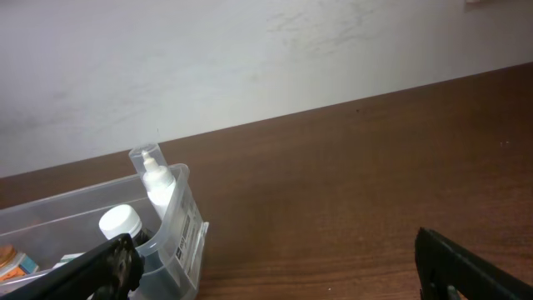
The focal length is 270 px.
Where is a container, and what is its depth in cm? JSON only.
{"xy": [48, 226], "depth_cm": 37.8}
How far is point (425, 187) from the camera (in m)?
0.33
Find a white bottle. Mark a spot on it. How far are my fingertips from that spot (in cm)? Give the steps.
Where the fingertips would meet: at (263, 248), depth ≈ 9.5 cm
White bottle: at (158, 177), depth ≈ 26.4 cm
Ahead = object depth − fingertip depth = 26.4 − 9.5 = 16.9 cm
Right of the fingertips ≈ -10.3 cm
Down from the fingertips ≈ -0.7 cm
Straight-line distance = √(ahead² + right² + down²) = √(16.9² + (-10.3)² + (-0.7)²) = 19.8 cm
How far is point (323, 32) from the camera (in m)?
0.54
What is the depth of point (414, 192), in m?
0.33
